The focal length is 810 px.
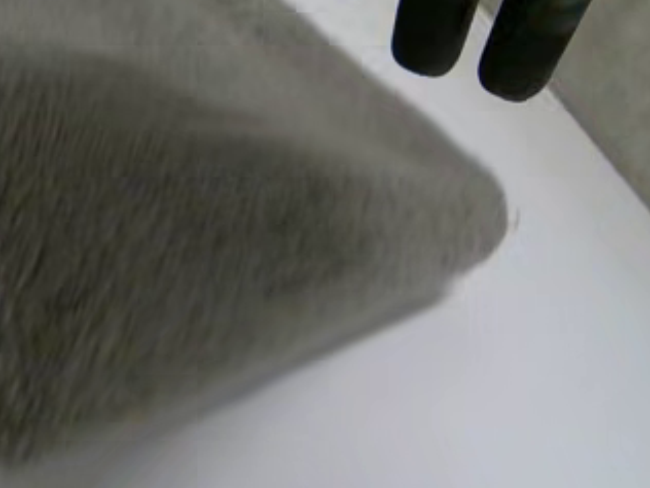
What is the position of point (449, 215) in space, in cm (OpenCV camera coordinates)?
(6.9, -1.6, 47.7)

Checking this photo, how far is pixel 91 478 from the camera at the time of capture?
0.945ft

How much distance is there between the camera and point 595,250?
0.565 meters

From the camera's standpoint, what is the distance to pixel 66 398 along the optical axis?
0.295 meters

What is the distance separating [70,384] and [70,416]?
1.3 centimetres

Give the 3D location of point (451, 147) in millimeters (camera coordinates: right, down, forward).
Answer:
(76, -59, 521)

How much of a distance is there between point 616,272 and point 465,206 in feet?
0.450

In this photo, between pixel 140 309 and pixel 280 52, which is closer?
pixel 140 309

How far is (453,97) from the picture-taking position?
564mm

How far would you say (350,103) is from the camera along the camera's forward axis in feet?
1.590

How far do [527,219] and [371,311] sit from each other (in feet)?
0.554

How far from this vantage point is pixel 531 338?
47.8 cm

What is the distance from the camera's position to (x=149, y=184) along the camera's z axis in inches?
14.43

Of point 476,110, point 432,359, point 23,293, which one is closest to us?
point 23,293

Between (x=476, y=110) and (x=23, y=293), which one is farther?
(x=476, y=110)

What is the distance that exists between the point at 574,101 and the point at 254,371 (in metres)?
0.425

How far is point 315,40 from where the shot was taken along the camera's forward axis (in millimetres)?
495

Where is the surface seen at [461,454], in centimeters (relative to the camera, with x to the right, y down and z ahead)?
(6.5, 10.2, 40.4)

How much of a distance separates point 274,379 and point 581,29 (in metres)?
0.438

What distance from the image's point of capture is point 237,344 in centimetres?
35.1

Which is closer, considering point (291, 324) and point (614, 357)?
point (291, 324)

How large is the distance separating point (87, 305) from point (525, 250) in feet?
0.969

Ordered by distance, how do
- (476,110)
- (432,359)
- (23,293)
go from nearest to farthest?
(23,293)
(432,359)
(476,110)
